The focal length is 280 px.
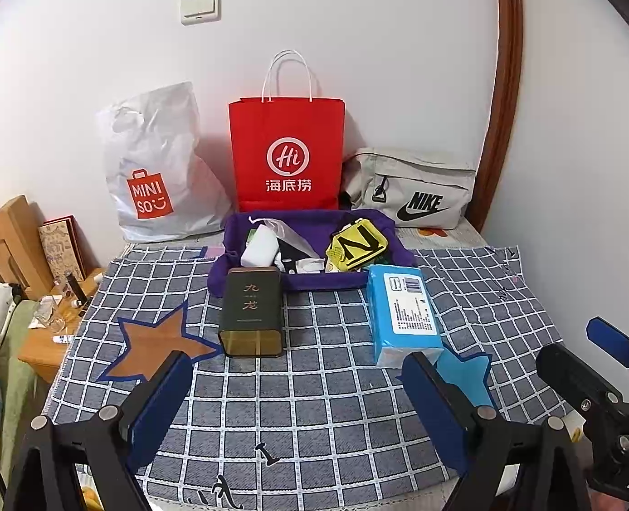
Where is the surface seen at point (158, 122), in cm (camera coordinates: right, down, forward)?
(-26.0, -23.6, 38.5)

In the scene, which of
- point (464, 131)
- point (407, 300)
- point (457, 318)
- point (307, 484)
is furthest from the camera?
point (464, 131)

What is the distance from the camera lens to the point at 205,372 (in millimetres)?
324

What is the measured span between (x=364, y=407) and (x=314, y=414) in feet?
0.208

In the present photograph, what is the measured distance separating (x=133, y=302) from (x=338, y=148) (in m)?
0.493

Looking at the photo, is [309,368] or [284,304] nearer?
[309,368]

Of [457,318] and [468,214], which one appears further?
[468,214]

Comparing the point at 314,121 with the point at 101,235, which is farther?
the point at 101,235

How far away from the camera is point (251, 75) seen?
1.721 ft

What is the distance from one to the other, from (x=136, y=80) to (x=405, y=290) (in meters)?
0.723

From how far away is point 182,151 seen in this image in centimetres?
43.2

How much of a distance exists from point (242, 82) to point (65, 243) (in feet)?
2.286

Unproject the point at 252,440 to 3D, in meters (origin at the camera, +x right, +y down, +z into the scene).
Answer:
(-0.068, 0.209, 0.260)

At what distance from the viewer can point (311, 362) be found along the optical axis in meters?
0.357

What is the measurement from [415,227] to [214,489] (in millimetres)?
658

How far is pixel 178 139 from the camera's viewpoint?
0.421 metres

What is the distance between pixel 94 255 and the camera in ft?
2.318

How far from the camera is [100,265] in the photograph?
73.2 cm

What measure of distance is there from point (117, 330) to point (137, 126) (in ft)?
1.131

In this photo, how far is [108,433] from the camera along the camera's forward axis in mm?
49

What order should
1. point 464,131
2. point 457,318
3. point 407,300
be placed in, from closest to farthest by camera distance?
point 407,300, point 457,318, point 464,131

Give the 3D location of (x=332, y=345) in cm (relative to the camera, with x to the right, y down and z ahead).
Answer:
(2.6, 12.7, 37.9)

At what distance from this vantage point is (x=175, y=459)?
0.221m
